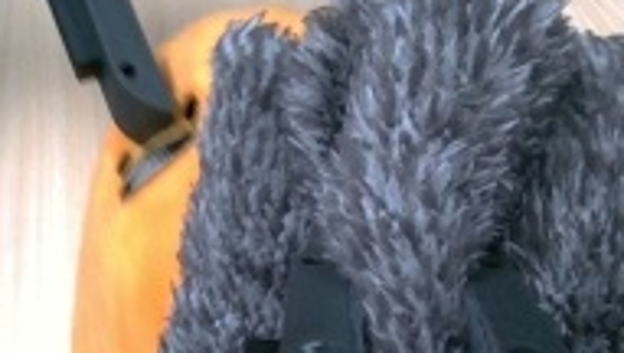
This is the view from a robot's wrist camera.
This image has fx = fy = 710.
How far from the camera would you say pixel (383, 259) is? The camera is 3 inches from pixel (383, 259).
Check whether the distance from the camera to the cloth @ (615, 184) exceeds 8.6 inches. no
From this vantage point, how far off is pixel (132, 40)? Roughly 6 inches.
